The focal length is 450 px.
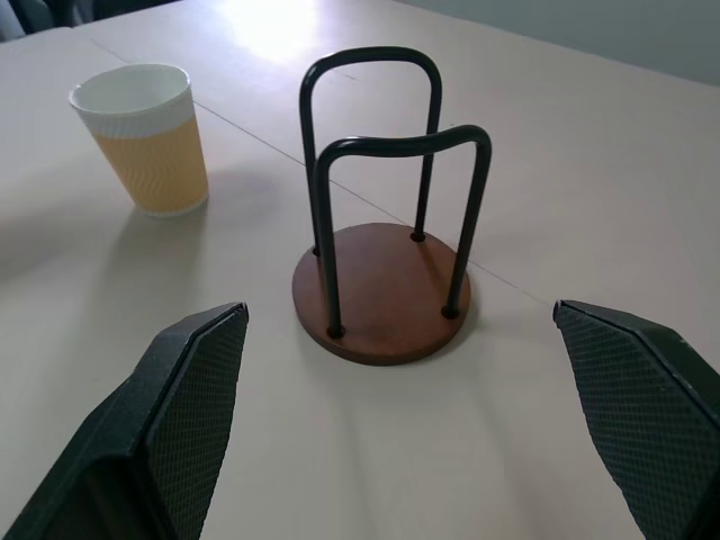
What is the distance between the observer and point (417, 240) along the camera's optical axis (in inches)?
11.49

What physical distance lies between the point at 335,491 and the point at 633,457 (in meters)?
0.144

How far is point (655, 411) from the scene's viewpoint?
69 millimetres

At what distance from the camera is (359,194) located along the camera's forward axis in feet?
1.123

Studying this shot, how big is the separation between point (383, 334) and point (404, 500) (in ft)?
0.271

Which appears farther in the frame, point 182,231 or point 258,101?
point 258,101

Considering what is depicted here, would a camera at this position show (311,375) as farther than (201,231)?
No

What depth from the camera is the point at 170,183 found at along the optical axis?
306 mm

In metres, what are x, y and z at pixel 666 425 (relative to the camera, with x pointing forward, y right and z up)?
(0.066, 0.047, -0.024)

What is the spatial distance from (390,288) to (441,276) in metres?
0.033

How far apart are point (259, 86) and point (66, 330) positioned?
0.332 meters

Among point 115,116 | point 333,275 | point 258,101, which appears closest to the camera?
point 333,275

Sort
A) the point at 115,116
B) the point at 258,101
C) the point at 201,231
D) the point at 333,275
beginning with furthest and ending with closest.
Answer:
the point at 258,101 > the point at 201,231 > the point at 115,116 > the point at 333,275

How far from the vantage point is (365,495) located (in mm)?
189

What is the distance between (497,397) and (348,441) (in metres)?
0.078

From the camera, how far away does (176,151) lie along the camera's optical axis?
29.3cm

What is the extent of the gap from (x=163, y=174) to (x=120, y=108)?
0.061 meters

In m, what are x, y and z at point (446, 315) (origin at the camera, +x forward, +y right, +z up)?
(0.247, 0.051, -0.026)

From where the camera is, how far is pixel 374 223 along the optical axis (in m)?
0.306

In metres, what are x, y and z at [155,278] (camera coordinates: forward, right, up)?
(0.282, -0.127, -0.006)

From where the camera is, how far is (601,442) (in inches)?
3.30

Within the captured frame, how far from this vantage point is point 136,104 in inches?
12.37

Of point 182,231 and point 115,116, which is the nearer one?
point 115,116
